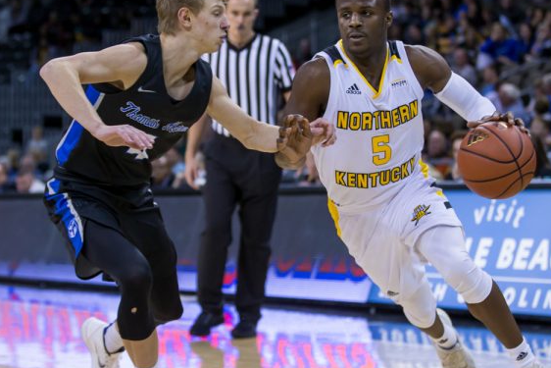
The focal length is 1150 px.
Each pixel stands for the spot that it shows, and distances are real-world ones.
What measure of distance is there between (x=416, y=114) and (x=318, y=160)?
505mm

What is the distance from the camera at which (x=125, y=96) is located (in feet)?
16.0

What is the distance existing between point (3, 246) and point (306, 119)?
31.5ft

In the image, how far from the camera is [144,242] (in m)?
5.08

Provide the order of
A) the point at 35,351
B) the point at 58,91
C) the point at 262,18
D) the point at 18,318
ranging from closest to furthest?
the point at 58,91 < the point at 35,351 < the point at 18,318 < the point at 262,18

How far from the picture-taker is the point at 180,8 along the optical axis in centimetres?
495

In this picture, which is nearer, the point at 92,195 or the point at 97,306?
the point at 92,195

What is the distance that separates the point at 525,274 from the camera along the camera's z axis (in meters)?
8.51

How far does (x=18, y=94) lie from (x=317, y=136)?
52.8 feet

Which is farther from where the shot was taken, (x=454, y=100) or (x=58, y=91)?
(x=454, y=100)

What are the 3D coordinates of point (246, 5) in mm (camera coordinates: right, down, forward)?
(-194, -1199, 7745)

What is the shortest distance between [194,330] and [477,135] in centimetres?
343

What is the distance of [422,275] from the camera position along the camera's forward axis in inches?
212

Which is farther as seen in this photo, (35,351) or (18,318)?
(18,318)

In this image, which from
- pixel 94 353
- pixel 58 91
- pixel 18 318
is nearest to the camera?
pixel 58 91

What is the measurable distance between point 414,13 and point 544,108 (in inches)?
309

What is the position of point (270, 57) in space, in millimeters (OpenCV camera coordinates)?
(-37, -859, 7826)

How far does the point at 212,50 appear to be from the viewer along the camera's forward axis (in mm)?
5022

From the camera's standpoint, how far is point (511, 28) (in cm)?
1789

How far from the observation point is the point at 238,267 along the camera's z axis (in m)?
8.05

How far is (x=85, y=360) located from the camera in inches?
272

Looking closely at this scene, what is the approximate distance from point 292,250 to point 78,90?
19.6ft

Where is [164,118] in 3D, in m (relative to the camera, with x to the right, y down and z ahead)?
(-0.48, -0.28, 4.95)
